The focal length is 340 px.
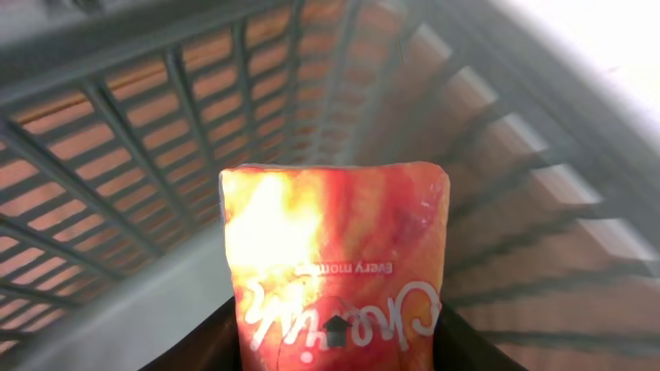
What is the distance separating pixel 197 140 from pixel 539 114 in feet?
0.67

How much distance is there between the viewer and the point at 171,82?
0.17 meters

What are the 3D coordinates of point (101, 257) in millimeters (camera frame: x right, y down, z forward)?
(-175, 54, 251)

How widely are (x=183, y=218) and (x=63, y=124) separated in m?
0.15

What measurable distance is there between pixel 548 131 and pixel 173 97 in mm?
200

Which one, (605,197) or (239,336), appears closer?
(239,336)

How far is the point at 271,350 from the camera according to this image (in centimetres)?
6.8

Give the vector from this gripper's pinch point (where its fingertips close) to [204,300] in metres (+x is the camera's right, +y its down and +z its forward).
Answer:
(-0.119, 0.073, 0.216)

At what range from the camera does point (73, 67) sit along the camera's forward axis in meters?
0.13

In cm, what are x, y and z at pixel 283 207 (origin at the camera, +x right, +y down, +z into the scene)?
(-1.0, 0.4, 6.9)

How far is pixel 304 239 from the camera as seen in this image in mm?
69

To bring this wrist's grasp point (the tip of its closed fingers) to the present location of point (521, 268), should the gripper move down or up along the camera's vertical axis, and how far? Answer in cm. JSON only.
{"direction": "down", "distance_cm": 2.4}

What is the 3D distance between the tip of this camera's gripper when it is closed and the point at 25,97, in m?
0.14

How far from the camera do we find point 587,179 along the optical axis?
171mm

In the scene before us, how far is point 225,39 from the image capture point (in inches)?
6.85

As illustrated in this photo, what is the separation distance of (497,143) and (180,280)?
29.1cm

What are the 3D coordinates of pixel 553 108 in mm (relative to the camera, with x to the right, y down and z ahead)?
(112, -39, 169)

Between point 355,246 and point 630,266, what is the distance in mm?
184

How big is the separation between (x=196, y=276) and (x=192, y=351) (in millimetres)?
282

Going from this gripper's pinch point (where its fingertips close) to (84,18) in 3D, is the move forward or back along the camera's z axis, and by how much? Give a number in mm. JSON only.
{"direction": "forward", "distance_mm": 30}

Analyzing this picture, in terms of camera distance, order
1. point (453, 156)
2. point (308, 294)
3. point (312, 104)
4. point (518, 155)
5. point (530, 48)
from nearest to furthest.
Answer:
point (308, 294) < point (530, 48) < point (518, 155) < point (453, 156) < point (312, 104)

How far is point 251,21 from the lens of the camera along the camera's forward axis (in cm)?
17.7

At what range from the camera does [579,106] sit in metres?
0.17

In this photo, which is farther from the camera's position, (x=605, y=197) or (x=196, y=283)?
(x=196, y=283)

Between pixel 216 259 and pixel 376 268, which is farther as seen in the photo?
pixel 216 259

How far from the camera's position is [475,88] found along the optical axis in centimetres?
18.8

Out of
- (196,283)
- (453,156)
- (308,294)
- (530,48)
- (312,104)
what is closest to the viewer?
(308,294)
